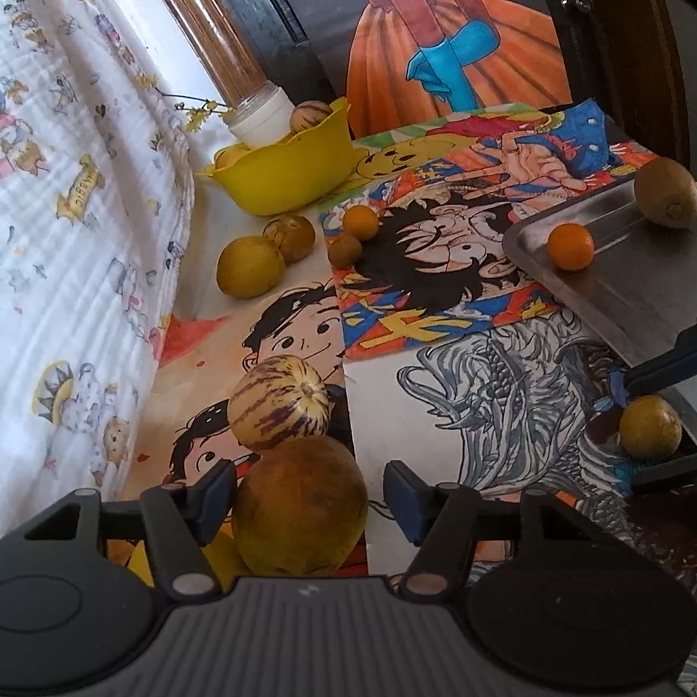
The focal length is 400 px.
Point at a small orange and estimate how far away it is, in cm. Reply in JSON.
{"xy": [570, 241], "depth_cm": 19.3}
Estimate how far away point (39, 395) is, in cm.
14.5
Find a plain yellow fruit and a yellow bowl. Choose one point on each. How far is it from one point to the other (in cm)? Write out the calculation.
Plain yellow fruit: at (251, 265), depth ≈ 31.4 cm
Yellow bowl: at (281, 177), depth ≈ 40.2 cm
Offset in the image plane ≈ 12.8 cm
Depth offset = 40.2 − 31.4 = 8.8 cm
Distance = √(offset in the image plane² + depth offset²) = √(12.8² + 8.8²) = 15.5 cm
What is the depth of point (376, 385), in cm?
19.8
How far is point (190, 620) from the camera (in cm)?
4.8
